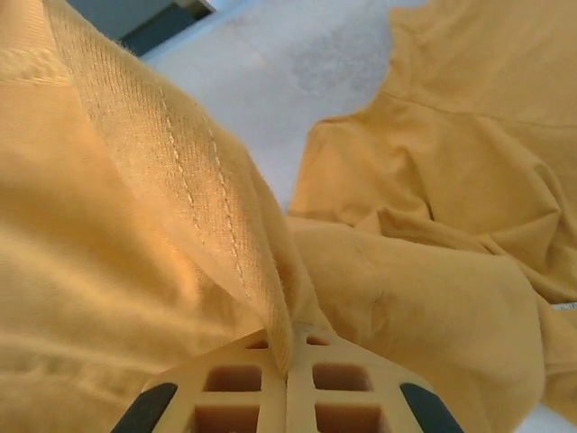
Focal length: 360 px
What's farther from the viewpoint: the surface at <398, 105> or the surface at <220, 72>?
Answer:
the surface at <220, 72>
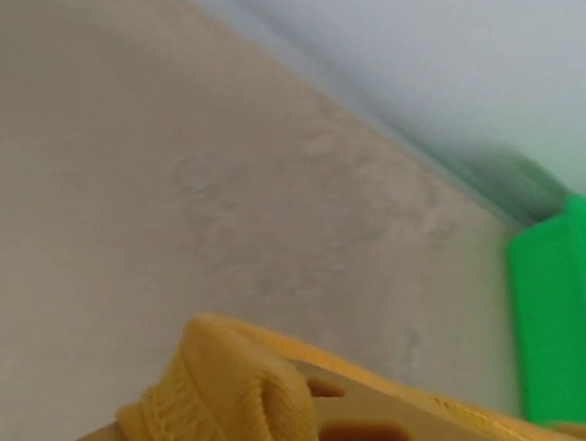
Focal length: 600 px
What's farther from the viewpoint: the surface at <248, 398> or the surface at <559, 75>?
Answer:
the surface at <559, 75>
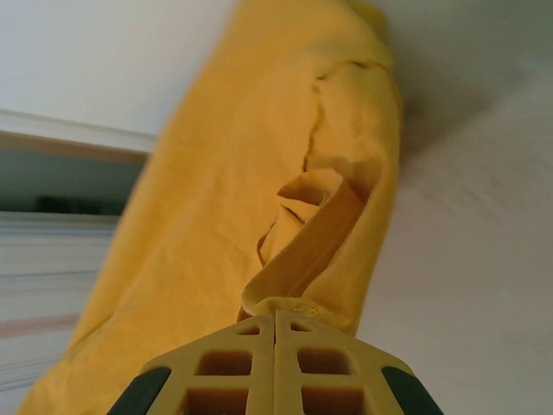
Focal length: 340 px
What's farther from the viewpoint: the surface at <517, 276> or the surface at <422, 344>?
Answer:
the surface at <422, 344>
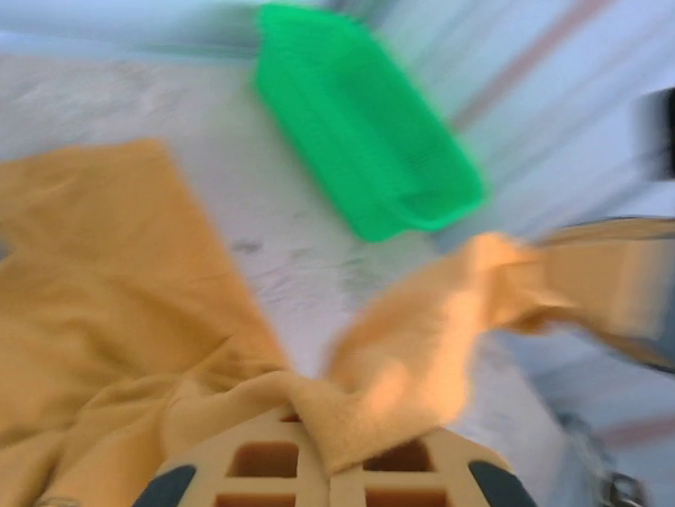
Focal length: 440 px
What's farther from the viewpoint: the surface at <254, 228> or the surface at <127, 349>?
Answer:
the surface at <254, 228>
